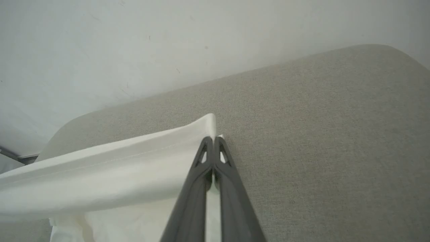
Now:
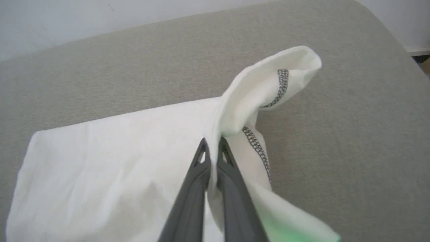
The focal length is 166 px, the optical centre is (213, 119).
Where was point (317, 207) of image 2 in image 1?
[375, 234]
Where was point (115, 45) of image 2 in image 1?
[187, 99]
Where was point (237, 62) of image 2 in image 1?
[285, 109]
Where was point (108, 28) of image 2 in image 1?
[174, 85]
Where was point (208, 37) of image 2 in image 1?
[259, 90]
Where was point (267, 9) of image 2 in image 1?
[306, 64]
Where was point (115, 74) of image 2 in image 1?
[189, 121]
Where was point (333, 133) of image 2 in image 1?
[383, 168]
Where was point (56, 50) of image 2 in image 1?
[142, 103]
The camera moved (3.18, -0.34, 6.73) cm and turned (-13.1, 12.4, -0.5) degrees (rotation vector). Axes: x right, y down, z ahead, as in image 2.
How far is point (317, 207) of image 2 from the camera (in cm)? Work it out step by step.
Same point in image 1: (375, 234)
Lens distortion: too large to triangulate
Depth by eye: about 15.3 cm
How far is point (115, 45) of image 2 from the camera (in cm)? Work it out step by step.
Same point in image 1: (187, 99)
Lens distortion: small
Without the rotation = (187, 99) rotated by (13.1, -12.4, 0.5) degrees = (146, 55)
Shift in x = 146 - 115 = 31 px
Pixels from centre = 146 - 213 = -67 px
Depth = (focal length * move right - pixels from centre * move ahead) / shift = (166 * 3.18 - (-67) * 6.73) / 31 = (527.88 - (-450.91)) / 31 = 978.79 / 31 = 31.6 cm
